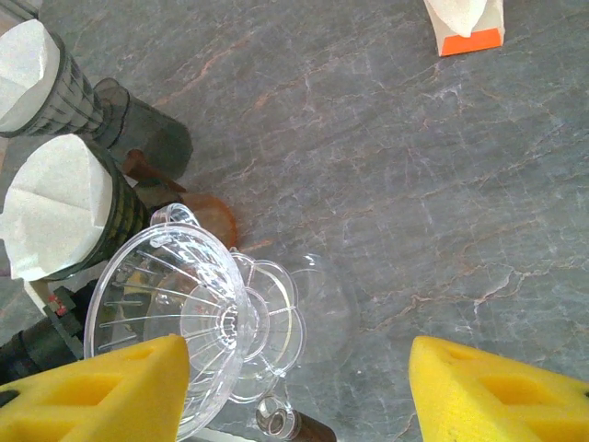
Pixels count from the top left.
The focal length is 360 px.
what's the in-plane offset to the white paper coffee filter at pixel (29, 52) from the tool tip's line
Translate 22.8 cm left and 6.6 cm up.
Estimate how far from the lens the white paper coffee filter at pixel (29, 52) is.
30.2 cm.
